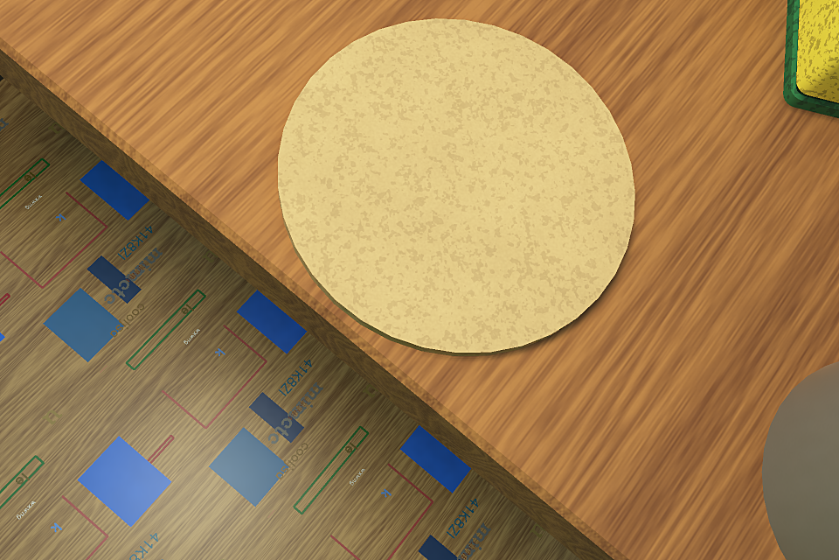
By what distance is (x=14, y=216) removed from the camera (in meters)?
0.937

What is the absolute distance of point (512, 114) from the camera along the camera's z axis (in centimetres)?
23.3

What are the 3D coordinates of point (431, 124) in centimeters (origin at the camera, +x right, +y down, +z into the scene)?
(0.3, -4.2, 22.8)

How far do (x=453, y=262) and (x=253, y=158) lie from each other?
5.9 cm

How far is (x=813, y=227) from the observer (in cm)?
24.1

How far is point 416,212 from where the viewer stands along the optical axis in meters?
0.220

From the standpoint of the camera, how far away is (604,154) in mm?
233

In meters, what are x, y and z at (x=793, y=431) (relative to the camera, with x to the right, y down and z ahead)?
(0.091, 0.037, 0.208)

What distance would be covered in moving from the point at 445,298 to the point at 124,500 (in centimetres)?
75.2

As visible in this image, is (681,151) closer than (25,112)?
Yes

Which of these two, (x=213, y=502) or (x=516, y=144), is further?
(x=213, y=502)

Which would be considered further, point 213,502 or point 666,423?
point 213,502

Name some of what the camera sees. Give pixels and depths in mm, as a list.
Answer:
- coaster (455, 187): 224 mm

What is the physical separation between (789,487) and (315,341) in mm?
767

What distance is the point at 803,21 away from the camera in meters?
0.249

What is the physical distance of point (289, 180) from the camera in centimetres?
21.8

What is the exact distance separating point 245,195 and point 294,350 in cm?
73.1

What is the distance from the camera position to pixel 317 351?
0.940 meters
